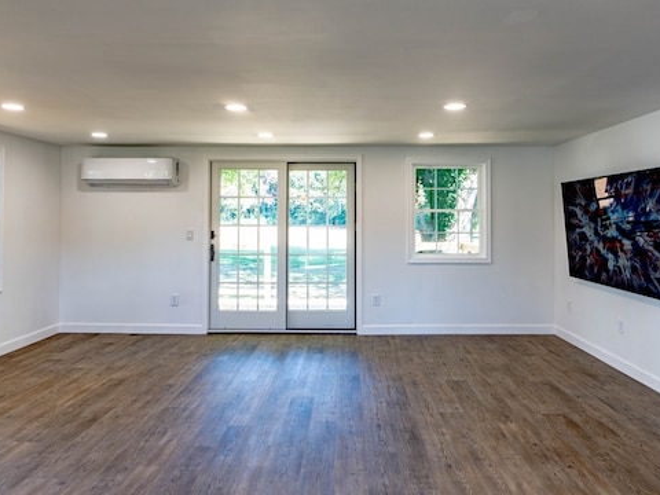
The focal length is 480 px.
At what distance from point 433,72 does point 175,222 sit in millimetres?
3801

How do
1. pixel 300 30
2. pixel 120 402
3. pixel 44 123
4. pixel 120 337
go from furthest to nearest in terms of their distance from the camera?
pixel 120 337
pixel 44 123
pixel 120 402
pixel 300 30

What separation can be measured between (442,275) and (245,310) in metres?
2.42

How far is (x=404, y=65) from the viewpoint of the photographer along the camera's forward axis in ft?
9.16

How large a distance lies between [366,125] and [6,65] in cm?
284

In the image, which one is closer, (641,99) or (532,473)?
(532,473)

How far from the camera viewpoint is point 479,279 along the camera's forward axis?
19.4 feet

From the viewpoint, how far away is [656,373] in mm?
4100

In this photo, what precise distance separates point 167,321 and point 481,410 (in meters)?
3.79

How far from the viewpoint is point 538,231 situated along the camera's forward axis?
591 centimetres

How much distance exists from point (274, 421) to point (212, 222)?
10.3ft

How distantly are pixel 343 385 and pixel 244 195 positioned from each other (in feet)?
9.21

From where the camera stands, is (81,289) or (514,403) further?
(81,289)

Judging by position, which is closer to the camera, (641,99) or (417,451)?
(417,451)

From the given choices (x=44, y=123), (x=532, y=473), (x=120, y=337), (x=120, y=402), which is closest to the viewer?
(x=532, y=473)

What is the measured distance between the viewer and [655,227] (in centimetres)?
377

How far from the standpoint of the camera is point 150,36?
229 cm

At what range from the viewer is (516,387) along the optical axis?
407 cm

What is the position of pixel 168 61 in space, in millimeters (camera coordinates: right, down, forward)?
(-901, -1036, 2642)

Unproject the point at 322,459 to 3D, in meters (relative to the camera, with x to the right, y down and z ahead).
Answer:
(-0.05, 1.21, 2.75)

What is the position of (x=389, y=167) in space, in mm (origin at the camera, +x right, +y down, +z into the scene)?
(706, -960, 5831)

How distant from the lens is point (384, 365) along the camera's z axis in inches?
183

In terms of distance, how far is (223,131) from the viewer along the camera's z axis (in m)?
4.67
